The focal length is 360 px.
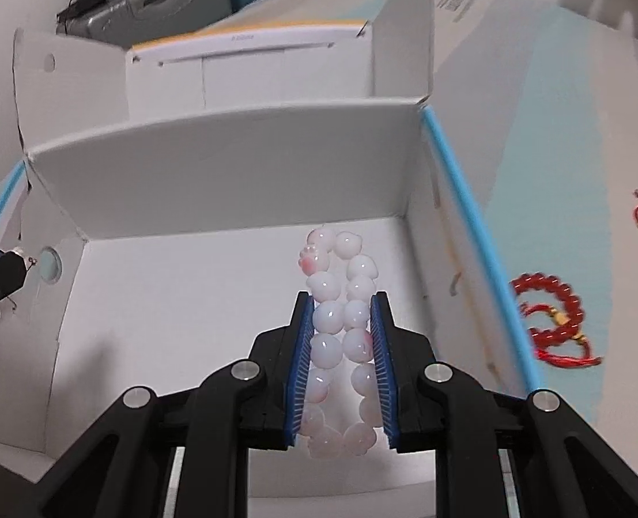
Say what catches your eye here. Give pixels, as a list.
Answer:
- red bead bracelet (552, 312)
- pale pink bead bracelet (339, 332)

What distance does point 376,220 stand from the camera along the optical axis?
313mm

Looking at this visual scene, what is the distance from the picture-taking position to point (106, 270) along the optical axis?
0.986ft

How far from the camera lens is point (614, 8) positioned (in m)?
0.59

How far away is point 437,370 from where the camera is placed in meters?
0.08

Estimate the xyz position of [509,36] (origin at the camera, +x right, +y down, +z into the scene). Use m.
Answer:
(0.422, -0.490, 0.591)

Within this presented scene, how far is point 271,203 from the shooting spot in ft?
0.96

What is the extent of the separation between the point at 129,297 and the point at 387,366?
0.894 ft

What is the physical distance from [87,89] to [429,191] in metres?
0.39

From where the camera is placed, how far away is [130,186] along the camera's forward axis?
0.27 m

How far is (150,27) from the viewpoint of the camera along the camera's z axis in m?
0.64

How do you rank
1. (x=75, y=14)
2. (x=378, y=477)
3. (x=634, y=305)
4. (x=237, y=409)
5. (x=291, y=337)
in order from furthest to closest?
(x=75, y=14), (x=634, y=305), (x=378, y=477), (x=291, y=337), (x=237, y=409)

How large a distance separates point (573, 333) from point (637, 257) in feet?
0.48

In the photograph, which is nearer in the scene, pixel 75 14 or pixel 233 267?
pixel 233 267

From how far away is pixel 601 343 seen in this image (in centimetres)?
22.5

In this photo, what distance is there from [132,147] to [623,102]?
2.610 feet

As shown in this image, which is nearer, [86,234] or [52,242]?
[52,242]

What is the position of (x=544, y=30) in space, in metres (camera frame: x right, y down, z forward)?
(0.558, -0.555, 0.611)
